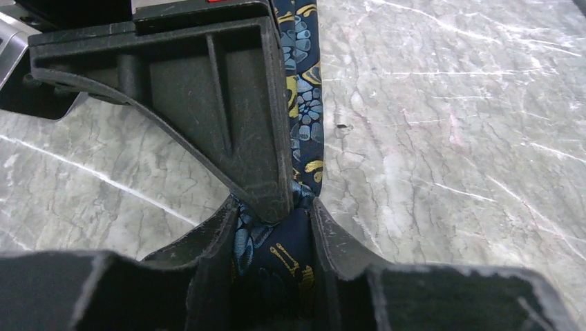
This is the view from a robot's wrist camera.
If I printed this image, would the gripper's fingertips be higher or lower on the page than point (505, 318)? higher
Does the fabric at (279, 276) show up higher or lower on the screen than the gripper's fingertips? lower
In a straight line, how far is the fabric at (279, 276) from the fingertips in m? 0.050
